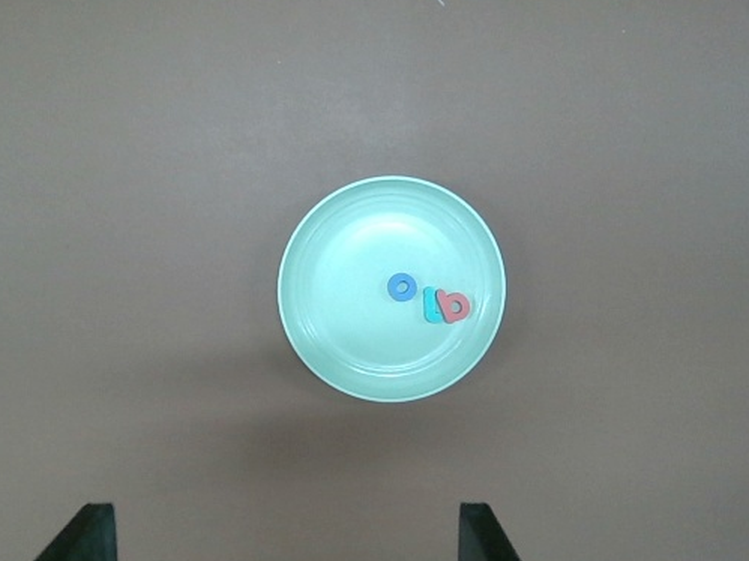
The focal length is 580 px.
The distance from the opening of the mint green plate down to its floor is 2.1 centimeters.
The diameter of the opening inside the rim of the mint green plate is 18.6 centimeters.
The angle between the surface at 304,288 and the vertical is 62 deg.
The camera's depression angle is 83 deg.
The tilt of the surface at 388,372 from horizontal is 27 deg.
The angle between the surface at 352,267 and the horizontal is 1 deg.
